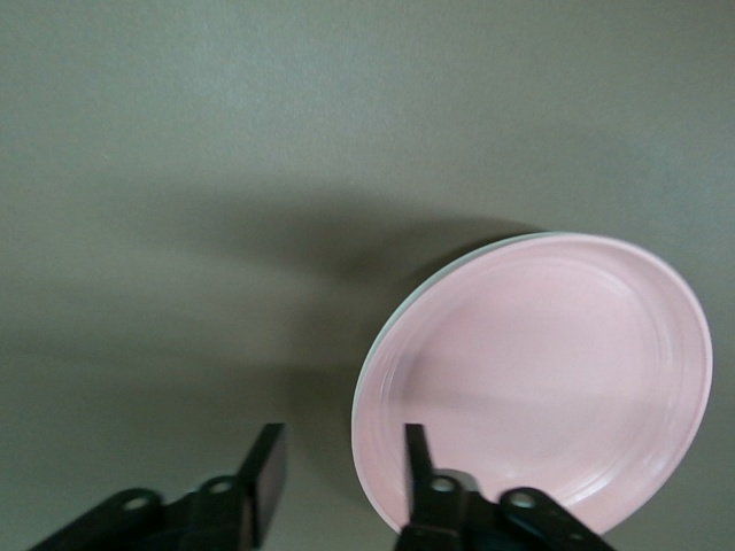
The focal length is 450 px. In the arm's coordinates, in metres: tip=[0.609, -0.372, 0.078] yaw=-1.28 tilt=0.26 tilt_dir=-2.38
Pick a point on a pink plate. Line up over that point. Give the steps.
Pink plate: at (549, 358)
Where the gripper would land: (333, 348)
Error right in the picture ~ 0.121 m
Error up in the picture ~ -0.012 m
Picture right, in the arm's axes = (cos(yaw), sin(yaw)) = (cos(-1.28), sin(-1.28)) = (0.287, -0.958)
Picture up, in the arm's axes = (-sin(yaw), cos(yaw)) = (0.958, 0.287)
Move = error right * picture right + error up * picture up = 0.121 * (0.287, -0.958) + (-0.012) * (0.958, 0.287) = (0.023, -0.119) m
Goal = tip + move = (0.609, -0.372) + (0.023, -0.119) = (0.632, -0.491) m
Length of the move = sqrt(0.023**2 + (-0.119)**2) = 0.121 m
Lined up to begin with (within 0.02 m)? 0.121 >= 0.02, so no
